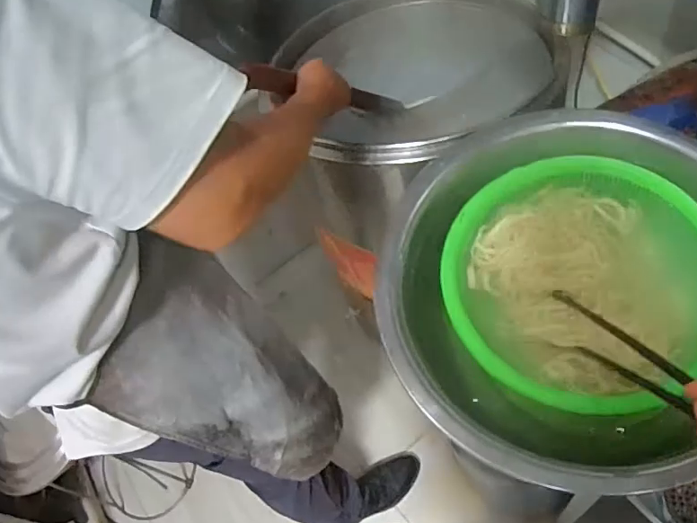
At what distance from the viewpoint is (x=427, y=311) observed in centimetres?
55.4

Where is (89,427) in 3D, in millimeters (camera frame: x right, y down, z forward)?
(-279, 146, 509)

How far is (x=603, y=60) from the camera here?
3.698 feet

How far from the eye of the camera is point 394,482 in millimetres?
1257

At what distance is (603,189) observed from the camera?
1.917 feet

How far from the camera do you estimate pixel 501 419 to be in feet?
1.573

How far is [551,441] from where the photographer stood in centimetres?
44.8

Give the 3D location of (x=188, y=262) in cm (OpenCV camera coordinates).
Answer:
(-16.0, -0.5, 53.5)

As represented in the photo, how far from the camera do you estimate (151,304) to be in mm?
486

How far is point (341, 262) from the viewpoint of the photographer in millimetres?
957

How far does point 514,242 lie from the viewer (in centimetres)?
57.5

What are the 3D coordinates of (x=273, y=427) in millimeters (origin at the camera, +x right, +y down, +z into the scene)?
(-105, 208, 700)
